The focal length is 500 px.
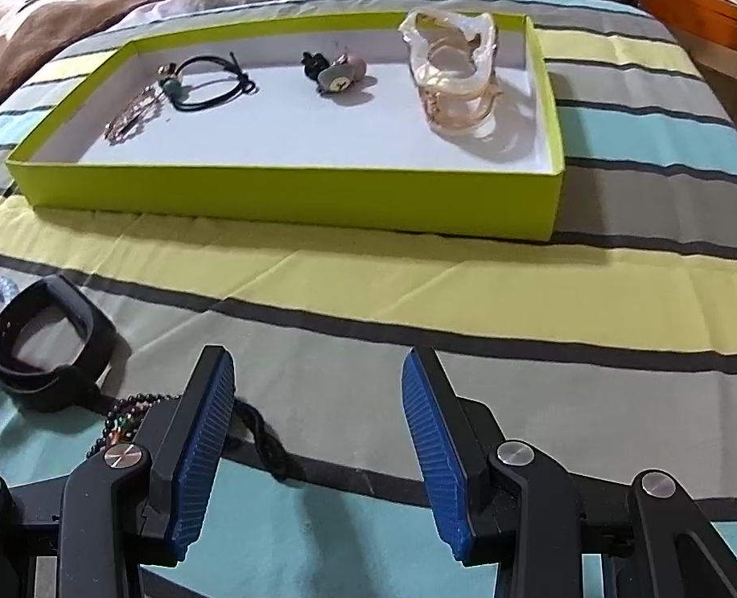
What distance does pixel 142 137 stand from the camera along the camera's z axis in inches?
10.10

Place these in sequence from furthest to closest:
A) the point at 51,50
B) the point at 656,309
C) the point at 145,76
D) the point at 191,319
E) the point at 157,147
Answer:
1. the point at 51,50
2. the point at 145,76
3. the point at 157,147
4. the point at 191,319
5. the point at 656,309

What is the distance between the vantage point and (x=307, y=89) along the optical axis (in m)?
0.266

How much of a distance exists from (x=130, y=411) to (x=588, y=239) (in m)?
0.177

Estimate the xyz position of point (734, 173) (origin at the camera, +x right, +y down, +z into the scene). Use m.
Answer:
(0.186, -0.054, 0.192)

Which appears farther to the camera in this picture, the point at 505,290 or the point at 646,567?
the point at 505,290

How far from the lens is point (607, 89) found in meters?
0.243

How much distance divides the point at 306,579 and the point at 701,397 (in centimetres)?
13.4

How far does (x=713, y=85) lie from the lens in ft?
2.777

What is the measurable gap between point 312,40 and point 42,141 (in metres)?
0.180

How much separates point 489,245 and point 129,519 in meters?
0.154

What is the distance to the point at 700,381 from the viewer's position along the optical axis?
0.456 feet

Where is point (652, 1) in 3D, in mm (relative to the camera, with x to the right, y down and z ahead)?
(665, -629, 826)

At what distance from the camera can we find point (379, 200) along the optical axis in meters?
0.180

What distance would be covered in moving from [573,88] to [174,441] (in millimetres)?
266

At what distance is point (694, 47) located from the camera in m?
0.821

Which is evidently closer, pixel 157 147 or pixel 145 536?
pixel 145 536

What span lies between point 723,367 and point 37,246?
1.016ft

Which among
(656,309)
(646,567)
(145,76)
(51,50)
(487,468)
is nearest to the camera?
(646,567)

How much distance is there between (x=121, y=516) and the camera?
0.211ft

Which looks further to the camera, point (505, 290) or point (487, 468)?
point (505, 290)

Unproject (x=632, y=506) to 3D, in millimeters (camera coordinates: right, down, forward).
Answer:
(46, 37, 71)

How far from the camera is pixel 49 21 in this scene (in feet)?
1.968
